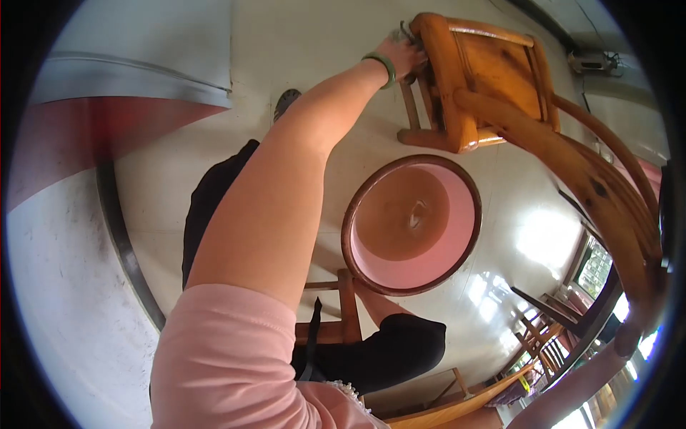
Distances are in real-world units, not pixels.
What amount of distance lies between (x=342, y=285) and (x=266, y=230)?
592 mm

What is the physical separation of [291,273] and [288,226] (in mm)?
30

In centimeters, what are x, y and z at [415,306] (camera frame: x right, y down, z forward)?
(31.7, 40.0, 86.0)

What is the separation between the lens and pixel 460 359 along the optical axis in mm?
1137

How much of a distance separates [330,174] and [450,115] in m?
0.398

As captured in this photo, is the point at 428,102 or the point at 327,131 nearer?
the point at 327,131

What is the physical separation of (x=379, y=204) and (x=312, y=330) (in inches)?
16.10

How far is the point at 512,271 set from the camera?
0.841 m

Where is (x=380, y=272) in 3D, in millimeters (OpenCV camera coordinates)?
(111, 167, 613)

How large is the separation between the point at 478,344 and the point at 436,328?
1248 millimetres

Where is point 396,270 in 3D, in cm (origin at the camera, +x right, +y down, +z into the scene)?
(16.2, 16.5, 62.2)

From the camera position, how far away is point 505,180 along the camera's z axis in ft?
2.273

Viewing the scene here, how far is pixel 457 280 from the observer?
0.843 m

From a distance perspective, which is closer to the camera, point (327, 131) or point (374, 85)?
point (327, 131)

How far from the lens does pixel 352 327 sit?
0.511 meters

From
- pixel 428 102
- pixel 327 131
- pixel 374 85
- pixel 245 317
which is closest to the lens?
pixel 245 317

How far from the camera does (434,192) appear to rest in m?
0.634

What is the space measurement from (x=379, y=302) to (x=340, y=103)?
1.851 ft

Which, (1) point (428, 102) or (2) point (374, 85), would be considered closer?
(2) point (374, 85)

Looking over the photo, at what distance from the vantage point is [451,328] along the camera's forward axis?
99.8 cm

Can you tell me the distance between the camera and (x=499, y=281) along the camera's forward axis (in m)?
1.886

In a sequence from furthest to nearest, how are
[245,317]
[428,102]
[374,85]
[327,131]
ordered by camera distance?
[428,102] → [374,85] → [327,131] → [245,317]

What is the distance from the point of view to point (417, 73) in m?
0.356
